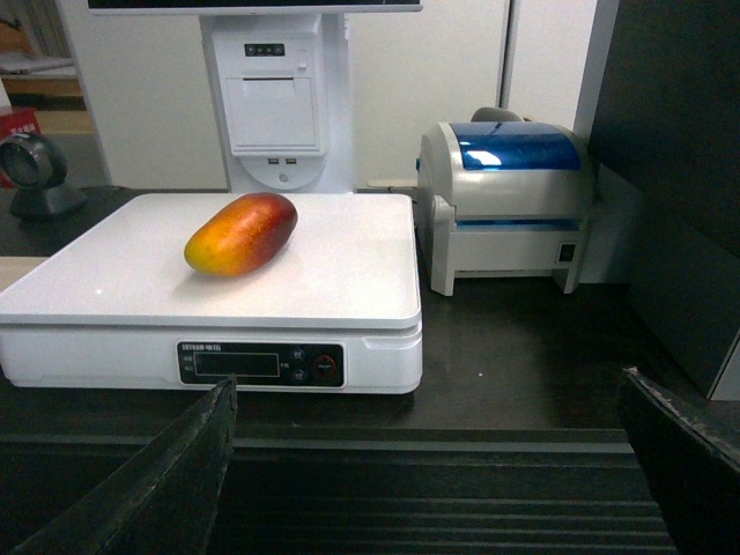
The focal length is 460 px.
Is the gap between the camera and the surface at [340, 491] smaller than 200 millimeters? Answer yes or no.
No.

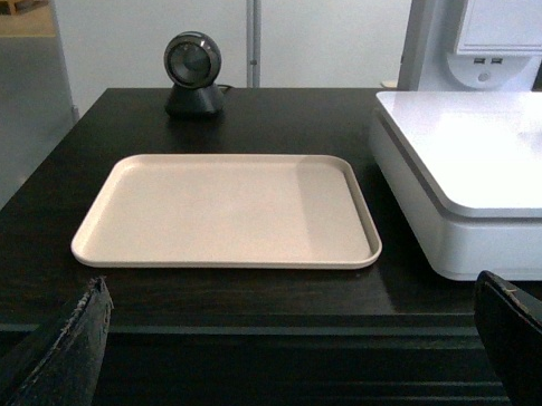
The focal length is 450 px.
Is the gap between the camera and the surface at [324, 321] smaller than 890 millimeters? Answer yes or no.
Yes.

